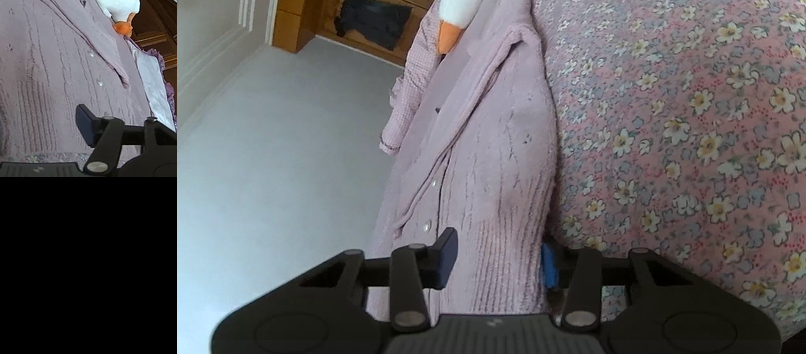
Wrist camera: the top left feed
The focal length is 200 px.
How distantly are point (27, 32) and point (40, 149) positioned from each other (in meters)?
0.136

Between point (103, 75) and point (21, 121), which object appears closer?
point (21, 121)

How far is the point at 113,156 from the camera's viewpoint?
7.4 cm

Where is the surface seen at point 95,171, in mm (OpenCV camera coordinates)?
(4, 29, 65)

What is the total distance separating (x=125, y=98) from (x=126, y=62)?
1.268 ft

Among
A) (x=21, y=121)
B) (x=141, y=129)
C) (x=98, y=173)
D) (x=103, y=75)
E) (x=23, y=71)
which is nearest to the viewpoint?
(x=98, y=173)

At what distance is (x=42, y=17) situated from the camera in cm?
28.0

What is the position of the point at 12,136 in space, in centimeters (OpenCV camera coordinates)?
(-5.5, 3.7, 13.9)

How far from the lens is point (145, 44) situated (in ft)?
5.336

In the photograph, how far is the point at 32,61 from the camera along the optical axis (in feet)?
0.683

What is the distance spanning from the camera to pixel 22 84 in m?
0.179

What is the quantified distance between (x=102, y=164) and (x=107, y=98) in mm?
325

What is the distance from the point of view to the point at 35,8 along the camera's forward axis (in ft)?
0.889

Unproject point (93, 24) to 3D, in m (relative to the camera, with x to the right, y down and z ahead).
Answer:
(0.020, -0.187, 0.574)

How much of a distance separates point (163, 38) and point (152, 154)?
5.734 ft

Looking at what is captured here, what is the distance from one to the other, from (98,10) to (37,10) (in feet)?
2.099

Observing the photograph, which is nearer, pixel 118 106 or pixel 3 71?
pixel 3 71

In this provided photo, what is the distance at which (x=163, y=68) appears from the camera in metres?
1.492

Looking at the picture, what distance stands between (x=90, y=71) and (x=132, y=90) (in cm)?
39.6

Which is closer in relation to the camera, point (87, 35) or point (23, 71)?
point (23, 71)

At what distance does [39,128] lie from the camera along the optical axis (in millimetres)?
178

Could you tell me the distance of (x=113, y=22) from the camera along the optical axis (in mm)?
1261

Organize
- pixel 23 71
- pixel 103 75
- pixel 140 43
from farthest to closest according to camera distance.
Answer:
pixel 140 43, pixel 103 75, pixel 23 71
